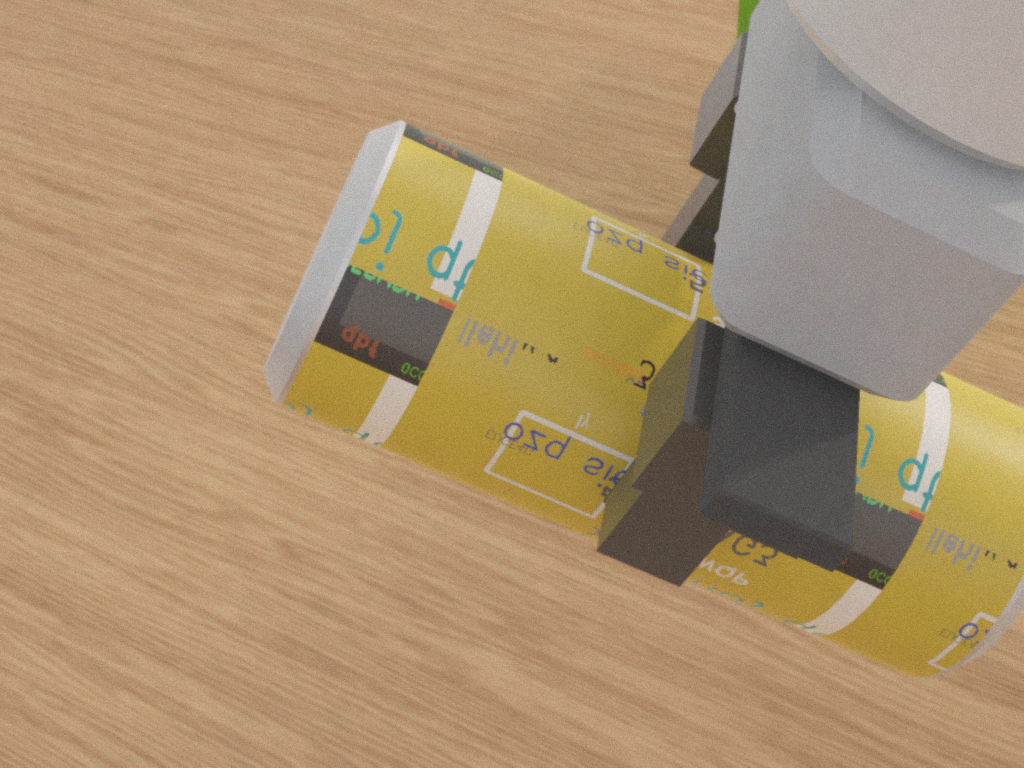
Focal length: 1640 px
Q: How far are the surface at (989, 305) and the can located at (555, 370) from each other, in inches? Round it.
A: 3 in.
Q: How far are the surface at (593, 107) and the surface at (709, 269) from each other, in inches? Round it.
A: 96 in.
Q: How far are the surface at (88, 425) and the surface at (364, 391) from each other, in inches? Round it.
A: 71 in.
